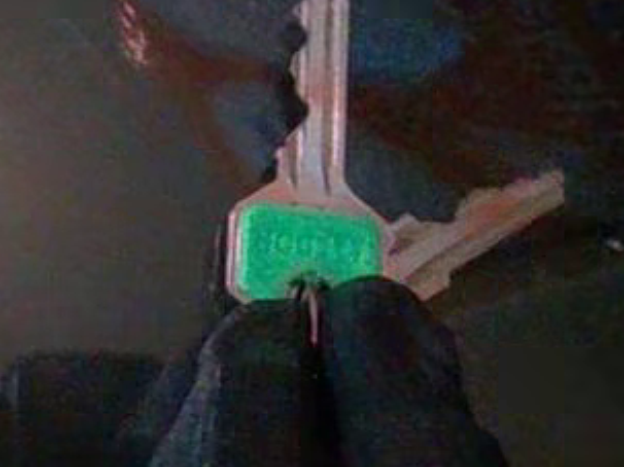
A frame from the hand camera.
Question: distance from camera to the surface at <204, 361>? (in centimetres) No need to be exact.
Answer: 8cm.

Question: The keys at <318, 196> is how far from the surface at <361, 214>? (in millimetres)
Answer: 7mm.

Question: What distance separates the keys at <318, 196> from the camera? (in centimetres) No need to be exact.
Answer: 12cm.

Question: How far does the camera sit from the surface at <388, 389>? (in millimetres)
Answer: 73mm.

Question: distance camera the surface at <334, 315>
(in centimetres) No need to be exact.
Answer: 9cm.

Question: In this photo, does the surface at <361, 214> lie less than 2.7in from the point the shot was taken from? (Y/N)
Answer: N.

